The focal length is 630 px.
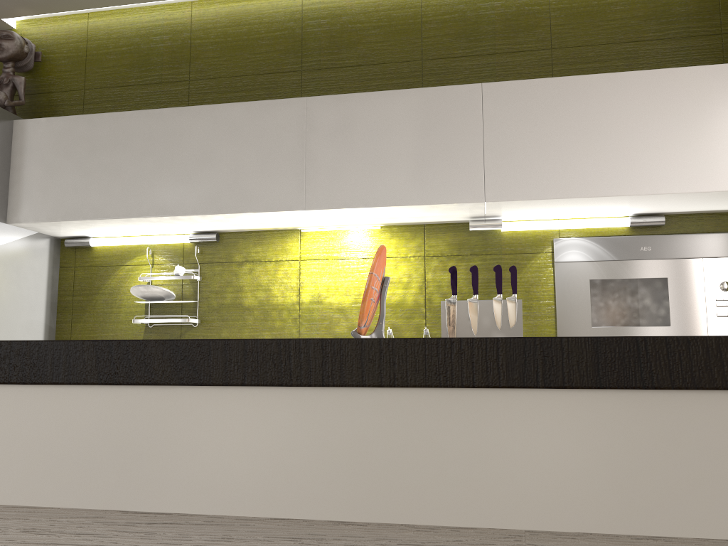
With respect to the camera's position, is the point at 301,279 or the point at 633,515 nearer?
the point at 633,515

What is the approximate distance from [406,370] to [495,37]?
2.24 meters

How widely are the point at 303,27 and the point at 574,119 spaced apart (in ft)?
4.18

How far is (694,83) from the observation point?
2094mm

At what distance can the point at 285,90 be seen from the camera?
8.96 feet

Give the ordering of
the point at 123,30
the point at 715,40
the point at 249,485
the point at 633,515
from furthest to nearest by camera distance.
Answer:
1. the point at 123,30
2. the point at 715,40
3. the point at 249,485
4. the point at 633,515

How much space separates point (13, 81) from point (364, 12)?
1.60m

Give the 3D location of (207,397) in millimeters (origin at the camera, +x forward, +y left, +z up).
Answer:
(720, 179, -143)

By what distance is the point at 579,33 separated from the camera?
252 cm

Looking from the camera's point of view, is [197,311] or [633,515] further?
[197,311]

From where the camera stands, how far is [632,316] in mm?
2344

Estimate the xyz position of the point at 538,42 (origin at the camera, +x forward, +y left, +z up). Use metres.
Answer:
(2.55, -0.71, 0.93)

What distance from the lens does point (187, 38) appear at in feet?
9.35

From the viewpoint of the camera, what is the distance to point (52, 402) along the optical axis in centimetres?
76

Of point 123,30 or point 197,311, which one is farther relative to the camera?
point 123,30

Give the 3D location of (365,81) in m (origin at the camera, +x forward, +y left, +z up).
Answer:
(2.67, 0.00, 0.81)

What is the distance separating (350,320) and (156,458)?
184 cm

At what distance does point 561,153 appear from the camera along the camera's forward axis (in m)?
2.15

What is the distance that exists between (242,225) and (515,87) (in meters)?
1.18

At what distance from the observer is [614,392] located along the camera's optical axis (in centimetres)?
64

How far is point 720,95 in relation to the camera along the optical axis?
81.7 inches

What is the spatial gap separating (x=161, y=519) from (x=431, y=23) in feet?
7.53

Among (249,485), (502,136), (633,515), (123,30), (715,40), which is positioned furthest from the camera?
(123,30)
